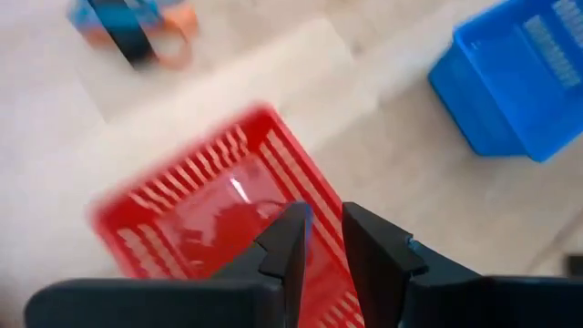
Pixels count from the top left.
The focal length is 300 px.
> What horizontal-and-vertical displacement aligns the gripper with the red basket located at (183, 221)? No need to be exact.
Left 9 centimeters, down 5 centimeters
> How much should the hand move in the plane perpendicular to the gripper's axis to point right at the blue basket located at (506, 74)? No need to be exact.
Right 20 centimeters, up 4 centimeters
> The red basket located at (183, 221): still ahead of the fingertips after they advance 20 centimeters in the direction they face?
No
> What's the approach-axis offset to the blue basket located at (506, 74) from the fingertips? No need to be exact.
Approximately 20 centimeters
